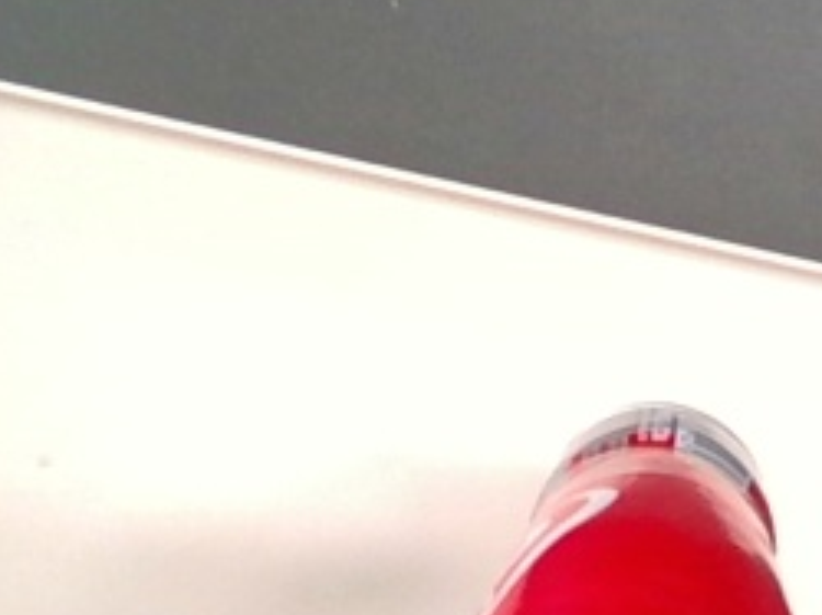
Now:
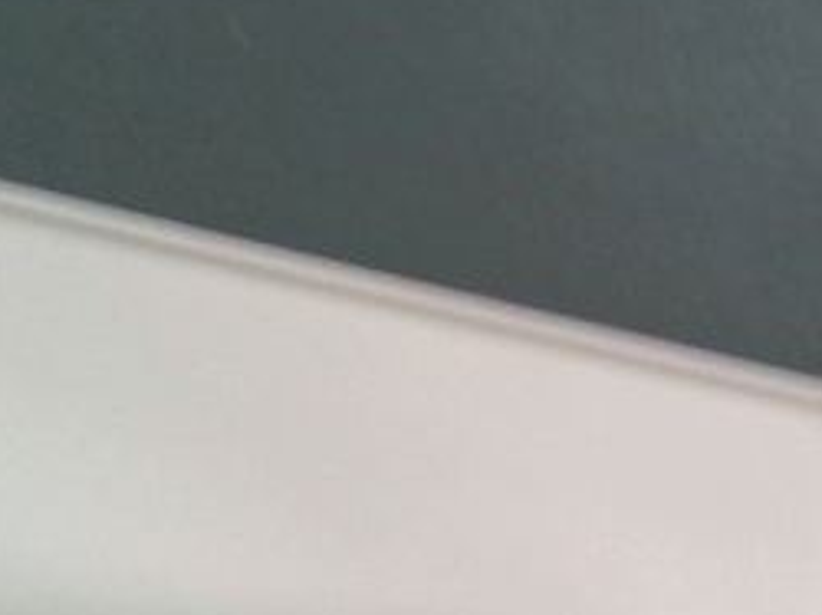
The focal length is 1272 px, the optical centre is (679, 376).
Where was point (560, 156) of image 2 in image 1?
[649, 94]
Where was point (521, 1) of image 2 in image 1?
out of view
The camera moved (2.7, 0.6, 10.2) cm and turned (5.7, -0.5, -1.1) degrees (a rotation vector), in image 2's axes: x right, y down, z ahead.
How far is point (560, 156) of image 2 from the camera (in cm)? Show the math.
In image 1: (649, 94)
Lens distortion: small
Without the rotation = (649, 94) rotated by (-5.7, 0.5, 1.1) degrees = (665, 224)
Parallax in x = 665 - 560 = 105 px
Pixels from centre = 665 - 679 = -14 px
Depth = (focal length * move right - pixels from centre * move ahead) / parallax = (1272 * 2.7 - (-14) * 10.2) / 105 = (3434.4 - (-142.8)) / 105 = 3577.2 / 105 = 34.1 cm
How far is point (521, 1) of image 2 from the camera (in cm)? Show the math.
In image 1: out of view, so can't triangulate
Depth ≈ 34.0 cm
